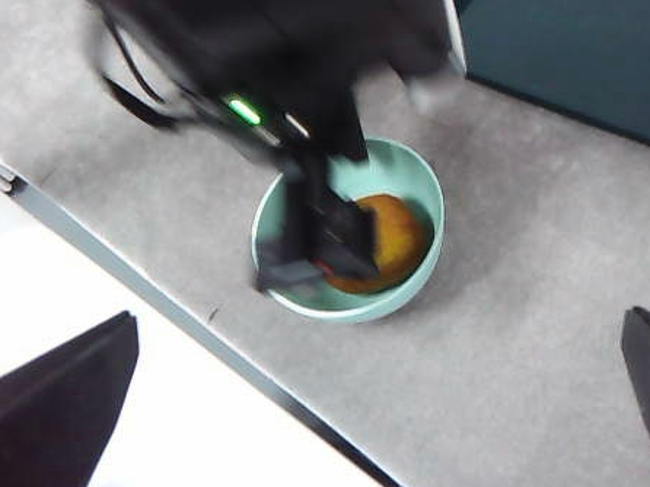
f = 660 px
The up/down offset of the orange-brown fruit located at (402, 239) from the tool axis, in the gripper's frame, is 0.107 meters down.
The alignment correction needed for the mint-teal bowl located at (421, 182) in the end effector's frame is 0.025 meters right and 0.081 meters down.
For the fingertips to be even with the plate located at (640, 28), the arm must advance 0.365 meters.
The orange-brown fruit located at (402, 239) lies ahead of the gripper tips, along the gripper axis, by 0.244 meters.
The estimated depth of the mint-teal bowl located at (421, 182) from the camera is 0.404 meters.
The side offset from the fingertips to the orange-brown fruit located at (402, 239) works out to 0.013 meters right.
